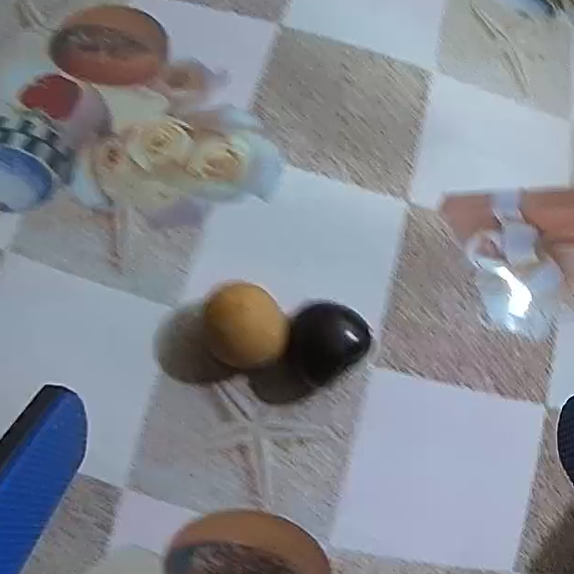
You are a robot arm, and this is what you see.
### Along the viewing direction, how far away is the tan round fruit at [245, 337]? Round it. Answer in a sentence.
The distance from the camera to the tan round fruit at [245, 337] is 6 in.

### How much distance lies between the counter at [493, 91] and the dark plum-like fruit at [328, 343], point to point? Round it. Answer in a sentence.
From the counter to the dark plum-like fruit at [328, 343] it is 5 in.

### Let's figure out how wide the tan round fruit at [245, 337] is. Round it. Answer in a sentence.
The estimated width of the tan round fruit at [245, 337] is 1 in.

